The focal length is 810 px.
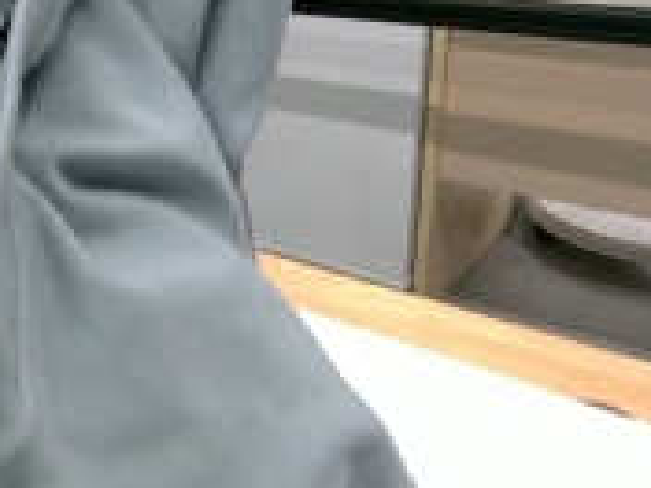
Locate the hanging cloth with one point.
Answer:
(164,397)

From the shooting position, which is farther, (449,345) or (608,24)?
(608,24)

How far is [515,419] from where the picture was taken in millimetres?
441

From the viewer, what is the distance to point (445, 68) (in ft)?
5.206

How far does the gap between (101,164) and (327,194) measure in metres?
1.596

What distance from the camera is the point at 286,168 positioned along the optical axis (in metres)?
1.785

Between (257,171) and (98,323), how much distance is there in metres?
1.674

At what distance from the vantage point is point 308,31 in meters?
1.637

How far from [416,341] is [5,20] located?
0.404m

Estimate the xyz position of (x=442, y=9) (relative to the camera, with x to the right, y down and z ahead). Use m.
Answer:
(0.163, -0.341, 1.196)

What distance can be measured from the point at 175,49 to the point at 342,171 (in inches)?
60.67

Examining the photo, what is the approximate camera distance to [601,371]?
1.733ft

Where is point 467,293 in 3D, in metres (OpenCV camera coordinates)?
(0.314, 0.113, 1.903)

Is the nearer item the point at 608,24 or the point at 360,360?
the point at 360,360

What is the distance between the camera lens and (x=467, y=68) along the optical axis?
1.567 metres

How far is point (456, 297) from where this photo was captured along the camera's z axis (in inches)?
74.32

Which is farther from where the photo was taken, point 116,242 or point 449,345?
point 449,345

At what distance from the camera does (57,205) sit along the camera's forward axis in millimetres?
168
